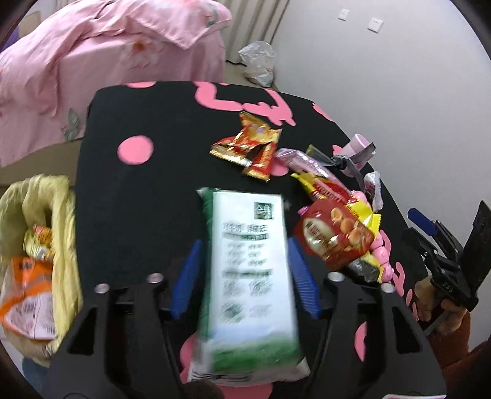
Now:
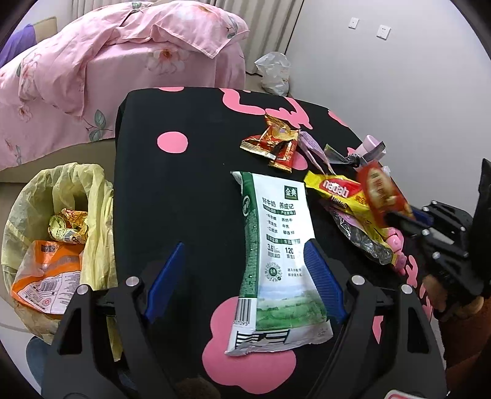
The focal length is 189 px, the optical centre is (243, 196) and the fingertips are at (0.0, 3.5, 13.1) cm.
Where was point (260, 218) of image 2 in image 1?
[216, 251]
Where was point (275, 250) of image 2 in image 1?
[234, 288]
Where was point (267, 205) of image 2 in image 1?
[228, 232]
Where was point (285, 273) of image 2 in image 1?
[246, 314]
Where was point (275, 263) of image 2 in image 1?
[233, 304]
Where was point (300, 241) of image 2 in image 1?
[270, 272]
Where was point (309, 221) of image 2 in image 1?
[285, 245]
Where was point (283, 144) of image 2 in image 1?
[260, 148]
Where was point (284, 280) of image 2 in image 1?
[245, 322]
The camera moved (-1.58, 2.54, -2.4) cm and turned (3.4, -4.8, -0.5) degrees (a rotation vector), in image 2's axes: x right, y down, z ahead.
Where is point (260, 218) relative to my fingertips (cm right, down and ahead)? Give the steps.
Match in image 1: (216, 251)
Lens distortion: small
With the camera's turn undone = (216, 251) rotated by (-3.4, 4.8, 0.5) degrees = (231, 263)
Disparity in y = 263 - 218 = 45 px
Pixels from centre = 263 - 196 = 67 px
Depth = (focal length * move down - pixels from centre * move ahead) / disparity = (189 * 2.54 - 67 * (-2.4)) / 45 = (480.06 - (-160.8)) / 45 = 640.86 / 45 = 14.2 cm
Right of the camera = (x - centre x) * depth / focal length = (260 - 243) * 14.2 / 189 = 1.3 cm
Down from the camera = (y - centre y) * depth / focal length = (218 - 196) * 14.2 / 189 = 1.7 cm
From the fingertips = (right, down, depth) - fingertips = (1.3, 1.7, 14.2) - (0.0, 3.5, 13.1) = (1.3, -1.8, 1.1) cm
Between the fingers? no
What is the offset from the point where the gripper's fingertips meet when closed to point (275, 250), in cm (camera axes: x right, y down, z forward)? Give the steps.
Match in image 1: (234, 288)
Lens distortion: too large to triangulate
Depth by eye ≈ 13.5 cm
Right of the camera ≈ 2.4 cm
Down from the camera ≈ 4.0 cm
From the fingertips = (right, down, depth) - fingertips = (2.4, 4.0, 13.5) - (0.0, 3.5, 13.1) = (2.4, 0.5, 0.4) cm
Between the fingers? maybe
